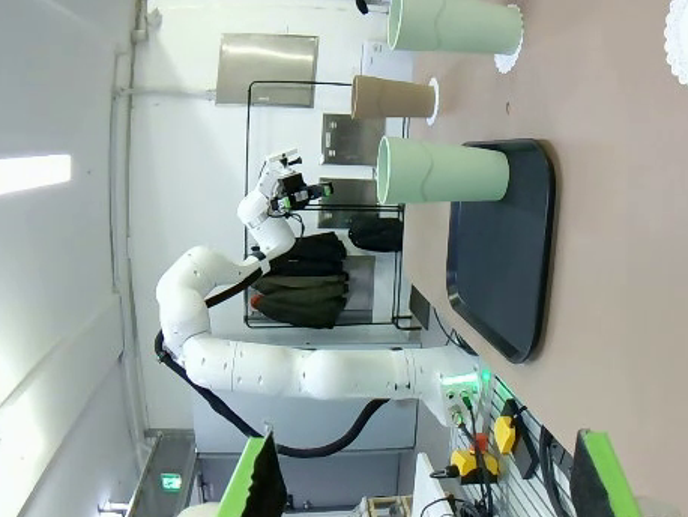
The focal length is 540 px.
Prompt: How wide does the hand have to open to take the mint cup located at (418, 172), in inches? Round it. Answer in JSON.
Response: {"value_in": 3}

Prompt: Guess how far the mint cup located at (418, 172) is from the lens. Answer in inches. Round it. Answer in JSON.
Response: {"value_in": 25}

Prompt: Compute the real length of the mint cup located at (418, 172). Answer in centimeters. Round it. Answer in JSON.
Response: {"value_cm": 17}

